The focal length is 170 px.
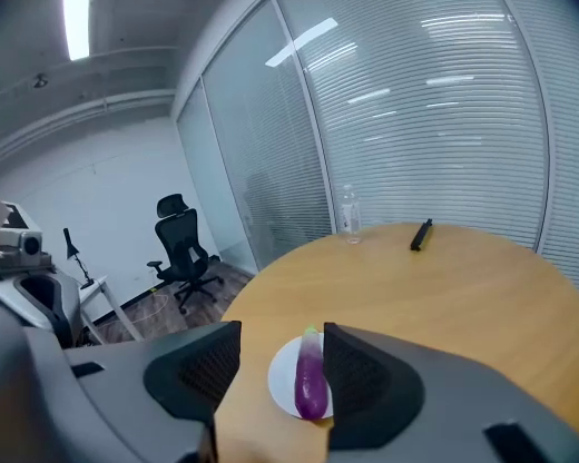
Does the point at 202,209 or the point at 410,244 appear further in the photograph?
the point at 202,209

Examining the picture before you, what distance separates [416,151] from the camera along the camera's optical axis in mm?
599

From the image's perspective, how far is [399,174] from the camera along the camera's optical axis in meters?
0.688

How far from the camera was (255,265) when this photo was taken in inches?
77.60

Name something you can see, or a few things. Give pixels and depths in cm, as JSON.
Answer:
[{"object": "eggplant", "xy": [310, 377], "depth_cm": 18.2}]

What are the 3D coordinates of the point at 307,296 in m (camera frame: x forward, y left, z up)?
(0.425, -0.050, -0.173)

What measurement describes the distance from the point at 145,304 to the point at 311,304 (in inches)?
109.68

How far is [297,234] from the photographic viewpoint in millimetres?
1303

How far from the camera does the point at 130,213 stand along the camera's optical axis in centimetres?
189.4

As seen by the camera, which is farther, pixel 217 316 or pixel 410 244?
pixel 217 316

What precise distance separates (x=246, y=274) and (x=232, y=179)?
122.6cm

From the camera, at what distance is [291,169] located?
1114mm

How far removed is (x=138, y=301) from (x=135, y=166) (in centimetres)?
208.1

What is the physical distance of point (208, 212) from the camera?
93.21 inches

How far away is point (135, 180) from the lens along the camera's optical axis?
1.892 metres

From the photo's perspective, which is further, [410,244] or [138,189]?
[138,189]

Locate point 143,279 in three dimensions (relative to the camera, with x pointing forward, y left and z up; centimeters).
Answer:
(202.8, 226.6, -71.9)

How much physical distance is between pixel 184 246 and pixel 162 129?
2.038 meters
